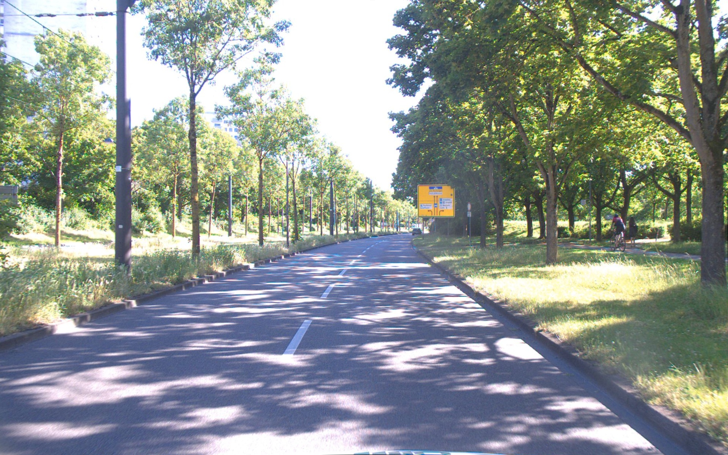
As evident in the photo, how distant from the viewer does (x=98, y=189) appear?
180 ft

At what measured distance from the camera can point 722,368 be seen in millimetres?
5696

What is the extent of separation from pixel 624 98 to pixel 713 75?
1.59 m

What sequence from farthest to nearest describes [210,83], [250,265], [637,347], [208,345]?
[250,265] → [210,83] → [208,345] → [637,347]

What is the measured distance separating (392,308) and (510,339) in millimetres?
3293

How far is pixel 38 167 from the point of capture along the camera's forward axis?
49.9 meters

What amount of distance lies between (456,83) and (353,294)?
5441 millimetres

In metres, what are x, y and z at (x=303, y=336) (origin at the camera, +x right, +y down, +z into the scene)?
(-0.91, 1.49, 8.46)

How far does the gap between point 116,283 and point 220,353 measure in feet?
15.5

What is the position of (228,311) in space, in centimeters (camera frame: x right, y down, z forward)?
(-250, 147, 1083)

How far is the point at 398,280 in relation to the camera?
1716 cm

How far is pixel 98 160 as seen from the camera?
51357 millimetres

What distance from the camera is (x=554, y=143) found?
20.6 metres

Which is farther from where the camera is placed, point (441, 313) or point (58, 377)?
point (441, 313)

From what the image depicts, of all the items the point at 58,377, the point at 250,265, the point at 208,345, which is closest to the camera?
the point at 58,377

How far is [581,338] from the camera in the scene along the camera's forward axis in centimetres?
731

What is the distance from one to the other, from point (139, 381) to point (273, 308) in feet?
16.7

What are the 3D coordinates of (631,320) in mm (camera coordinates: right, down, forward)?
(3740, 1315, 8737)

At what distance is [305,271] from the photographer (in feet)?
66.5

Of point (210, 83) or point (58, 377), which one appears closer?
point (58, 377)

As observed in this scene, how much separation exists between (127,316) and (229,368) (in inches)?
171

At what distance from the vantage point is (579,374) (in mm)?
6475

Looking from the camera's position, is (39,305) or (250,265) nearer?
(39,305)
